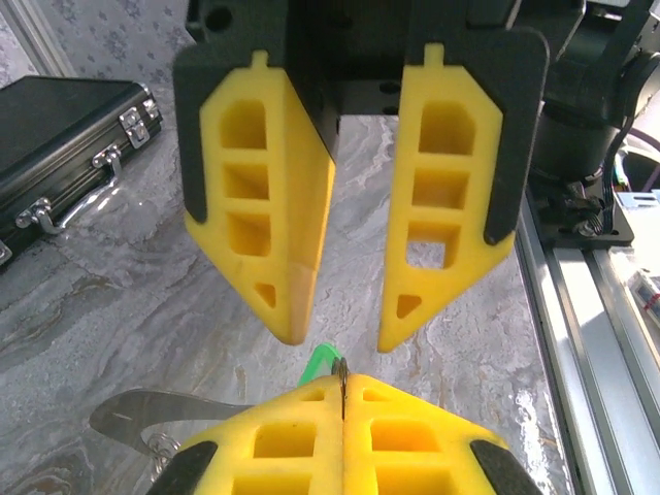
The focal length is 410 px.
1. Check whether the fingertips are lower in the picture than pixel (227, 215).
yes
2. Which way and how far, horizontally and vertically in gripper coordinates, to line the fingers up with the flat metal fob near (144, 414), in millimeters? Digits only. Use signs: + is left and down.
[125, 136]
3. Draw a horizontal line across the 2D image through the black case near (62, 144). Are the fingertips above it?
no
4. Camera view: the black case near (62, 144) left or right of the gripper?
left
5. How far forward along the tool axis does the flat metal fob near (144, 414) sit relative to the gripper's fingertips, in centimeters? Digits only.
11.7
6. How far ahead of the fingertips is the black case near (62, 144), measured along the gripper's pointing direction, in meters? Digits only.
0.320
